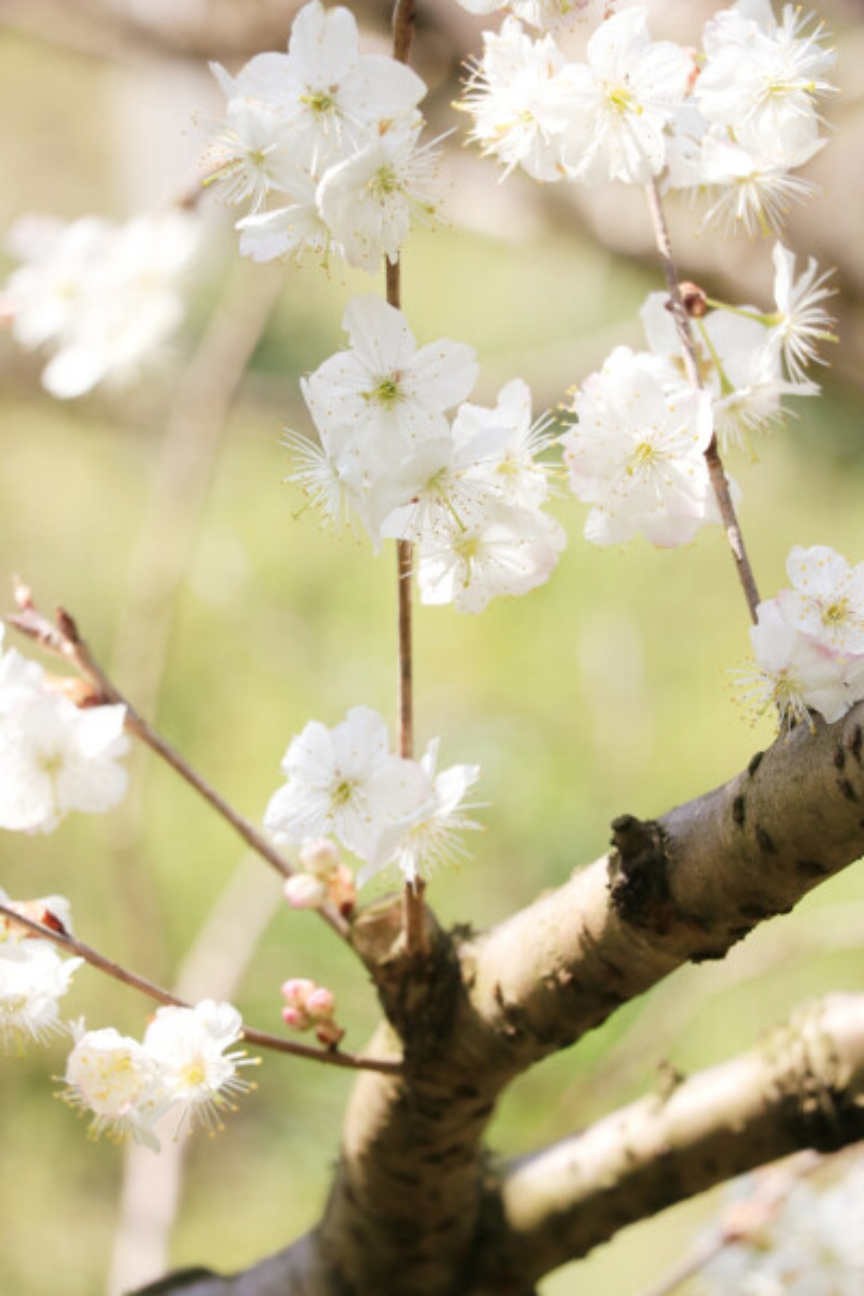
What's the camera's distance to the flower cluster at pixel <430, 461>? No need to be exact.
29 centimetres.
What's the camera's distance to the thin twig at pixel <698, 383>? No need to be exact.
31 centimetres.
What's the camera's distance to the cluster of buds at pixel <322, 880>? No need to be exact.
35 centimetres.
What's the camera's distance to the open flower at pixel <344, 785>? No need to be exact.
32 centimetres.
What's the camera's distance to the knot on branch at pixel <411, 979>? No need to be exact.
35 centimetres.
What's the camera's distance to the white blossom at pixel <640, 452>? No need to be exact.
31 centimetres.
